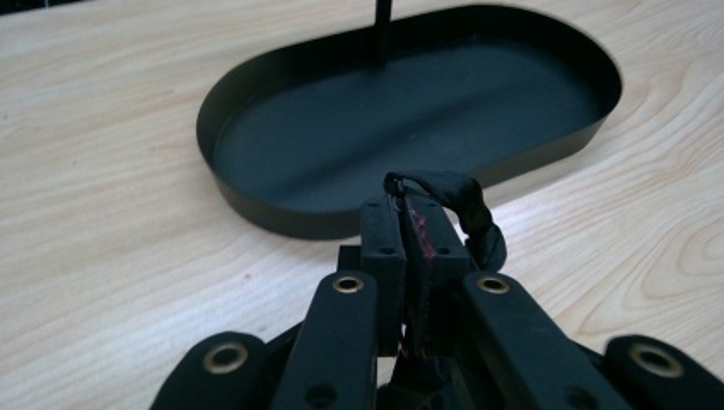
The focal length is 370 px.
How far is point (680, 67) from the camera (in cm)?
31.7
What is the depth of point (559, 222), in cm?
22.2
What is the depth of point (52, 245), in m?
0.207
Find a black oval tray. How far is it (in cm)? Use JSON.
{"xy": [473, 89], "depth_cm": 29.2}
